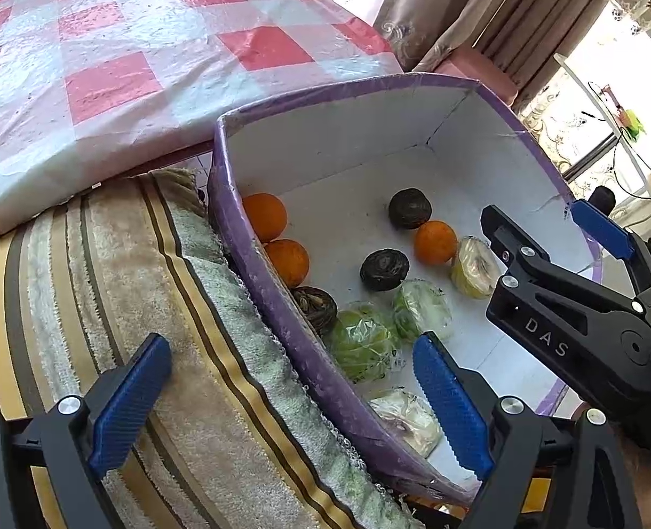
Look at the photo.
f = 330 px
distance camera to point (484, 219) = 17 cm
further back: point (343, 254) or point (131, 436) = point (343, 254)
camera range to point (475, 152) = 34 cm
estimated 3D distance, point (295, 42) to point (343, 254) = 18 cm
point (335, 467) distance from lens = 12 cm
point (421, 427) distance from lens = 21 cm
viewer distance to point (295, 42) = 21 cm
